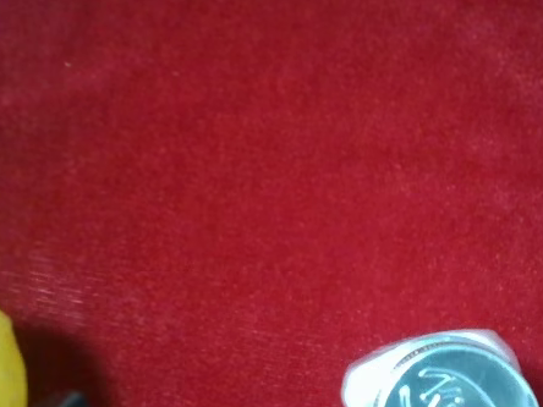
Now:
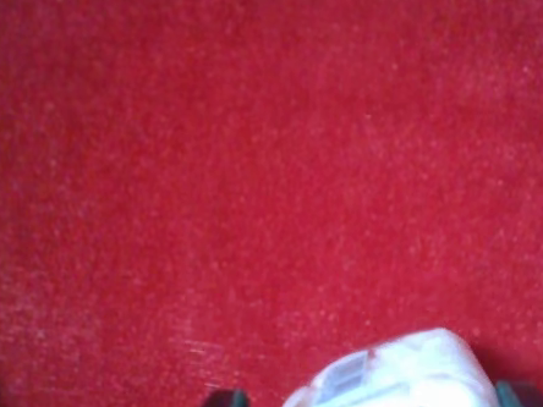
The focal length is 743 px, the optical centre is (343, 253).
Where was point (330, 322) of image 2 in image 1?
[365, 318]
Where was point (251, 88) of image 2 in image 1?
[312, 143]
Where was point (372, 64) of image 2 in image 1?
[403, 129]
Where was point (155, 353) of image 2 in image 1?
[228, 339]
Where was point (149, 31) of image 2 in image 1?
[239, 99]
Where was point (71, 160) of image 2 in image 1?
[174, 190]
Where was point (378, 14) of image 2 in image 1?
[408, 94]
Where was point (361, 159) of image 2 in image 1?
[392, 198]
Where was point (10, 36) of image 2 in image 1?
[136, 98]
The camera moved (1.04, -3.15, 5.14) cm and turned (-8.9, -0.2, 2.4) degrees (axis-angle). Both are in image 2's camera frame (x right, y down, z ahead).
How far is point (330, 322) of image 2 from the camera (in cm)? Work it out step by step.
In image 1: (365, 318)
Lens distortion: small
Without the rotation = (365, 318) rotated by (8.9, 0.2, -2.4) degrees = (368, 201)
Disparity in y = 201 - 322 = -121 px
Pixels from centre = 201 - 253 = -52 px
Depth = (focal length · move down - pixels from centre · move ahead) / disparity = (743 · (-3.15) - (-52) · 5.14) / (-121) = (-2340.45 - (-267.28)) / (-121) = -2073.17 / (-121) = 17.1 cm
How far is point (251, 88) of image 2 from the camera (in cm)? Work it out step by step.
In image 1: (312, 143)
Lens distortion: small
Without the rotation = (312, 143) rotated by (8.9, 0.2, -2.4) degrees = (306, 23)
Disparity in y = 23 - 88 = -65 px
Pixels from centre = 23 - 253 = -230 px
Depth = (focal length · move down - pixels from centre · move ahead) / disparity = (743 · (-3.15) - (-230) · 5.14) / (-65) = (-2340.45 - (-1182.2)) / (-65) = -1158.25 / (-65) = 17.8 cm
